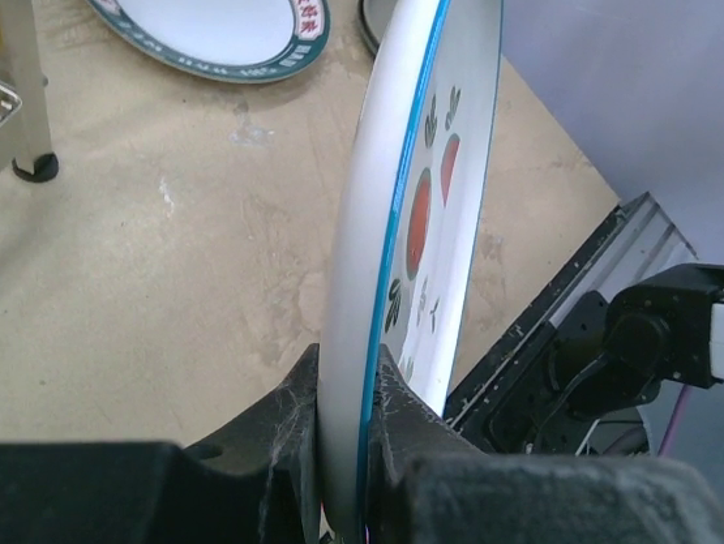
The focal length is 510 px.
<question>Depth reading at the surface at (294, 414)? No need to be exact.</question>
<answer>4in.</answer>
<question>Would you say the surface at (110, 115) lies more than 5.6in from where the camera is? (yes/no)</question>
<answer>Yes.</answer>
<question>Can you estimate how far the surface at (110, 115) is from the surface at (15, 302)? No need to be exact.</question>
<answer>6in.</answer>
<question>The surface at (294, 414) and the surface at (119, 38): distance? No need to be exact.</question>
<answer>15in.</answer>
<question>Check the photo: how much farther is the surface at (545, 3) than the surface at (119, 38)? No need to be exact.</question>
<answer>7in.</answer>
